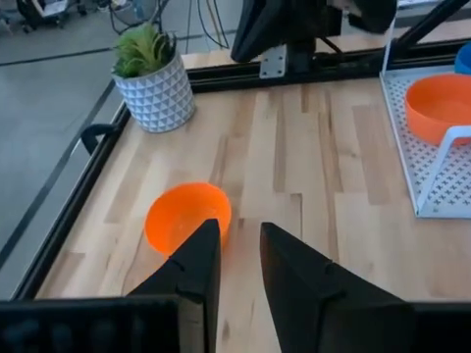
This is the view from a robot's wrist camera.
Relative to the end effector, the bowl located at x=187, y=216 falls on the left.
The bowl located at x=187, y=216 lies ahead of the gripper tips, along the gripper axis, by 0.327 m.
